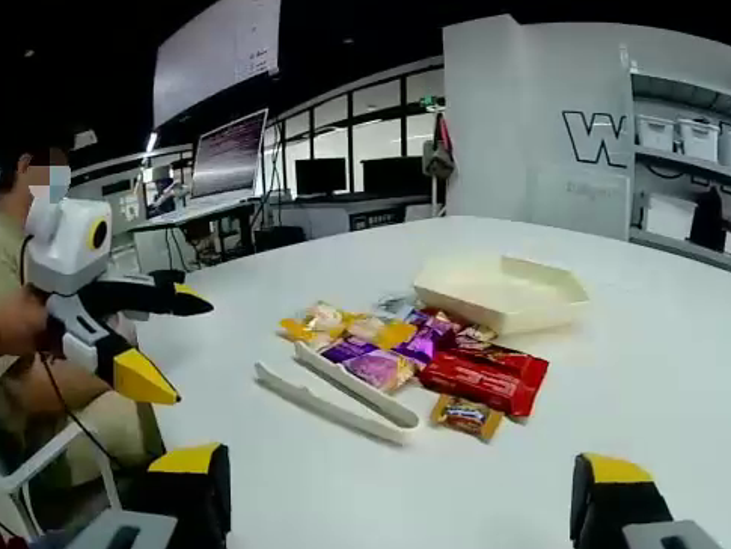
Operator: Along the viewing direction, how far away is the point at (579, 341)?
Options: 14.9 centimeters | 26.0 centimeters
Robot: 26.0 centimeters
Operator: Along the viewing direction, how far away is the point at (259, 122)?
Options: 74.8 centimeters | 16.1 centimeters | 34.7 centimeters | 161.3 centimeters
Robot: 74.8 centimeters
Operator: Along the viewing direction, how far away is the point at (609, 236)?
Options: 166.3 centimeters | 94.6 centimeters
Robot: 94.6 centimeters
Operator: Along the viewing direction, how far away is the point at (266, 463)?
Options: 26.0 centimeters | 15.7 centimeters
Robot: 15.7 centimeters
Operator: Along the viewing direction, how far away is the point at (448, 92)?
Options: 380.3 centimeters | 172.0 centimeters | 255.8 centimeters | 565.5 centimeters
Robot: 255.8 centimeters
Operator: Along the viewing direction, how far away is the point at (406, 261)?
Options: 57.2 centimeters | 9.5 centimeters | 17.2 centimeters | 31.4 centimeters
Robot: 57.2 centimeters
